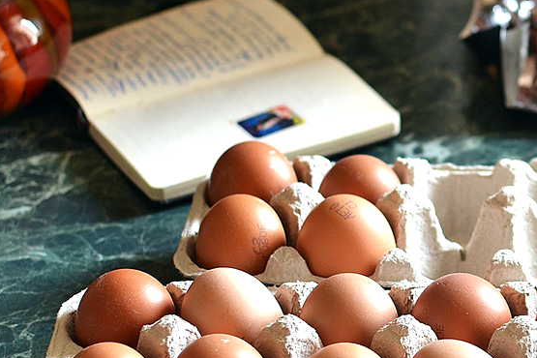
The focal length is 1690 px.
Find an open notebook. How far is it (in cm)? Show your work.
Location: (217, 91)
Opposite edges: (61, 84), (395, 109)
Apparent size = √((395 - 61)² + (109 - 84)²) = 335 px
Actual size ≈ 17.8 cm
Distance from the camera = focal length × actual size / apparent size = 1690 × 17.8 / 335 = 89.8 cm
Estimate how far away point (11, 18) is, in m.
0.84
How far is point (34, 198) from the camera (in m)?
0.82
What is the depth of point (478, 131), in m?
0.89
